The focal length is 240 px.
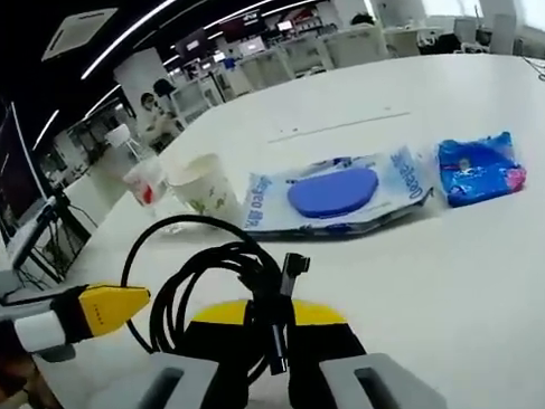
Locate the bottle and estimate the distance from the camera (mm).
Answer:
(142, 180), 279 mm

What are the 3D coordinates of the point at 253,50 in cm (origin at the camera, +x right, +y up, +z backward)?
(-26.0, 219.5, -284.7)

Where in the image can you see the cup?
(203, 186)

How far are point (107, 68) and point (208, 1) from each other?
2.96 metres

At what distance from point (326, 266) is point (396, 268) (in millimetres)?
65

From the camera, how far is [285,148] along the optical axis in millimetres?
425

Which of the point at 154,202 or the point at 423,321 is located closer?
the point at 423,321

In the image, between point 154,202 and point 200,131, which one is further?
point 200,131

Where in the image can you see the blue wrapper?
(477, 167)

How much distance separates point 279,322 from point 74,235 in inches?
27.82

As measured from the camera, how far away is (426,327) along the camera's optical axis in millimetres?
129

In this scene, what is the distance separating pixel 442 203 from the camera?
20.3cm

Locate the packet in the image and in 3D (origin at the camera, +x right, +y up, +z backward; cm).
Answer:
[337, 192], at (7.4, 1.3, -26.0)

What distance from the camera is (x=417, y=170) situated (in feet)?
0.69

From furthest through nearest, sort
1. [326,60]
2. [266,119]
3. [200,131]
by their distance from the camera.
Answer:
[326,60]
[200,131]
[266,119]

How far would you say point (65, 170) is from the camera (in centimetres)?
402.6

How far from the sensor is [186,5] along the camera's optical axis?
346.8cm

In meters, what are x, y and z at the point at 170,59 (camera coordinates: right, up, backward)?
(-2.564, 3.657, -4.740)

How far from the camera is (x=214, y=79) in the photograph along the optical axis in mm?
3259

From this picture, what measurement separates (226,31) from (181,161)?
3064 mm

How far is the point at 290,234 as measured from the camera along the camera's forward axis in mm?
247
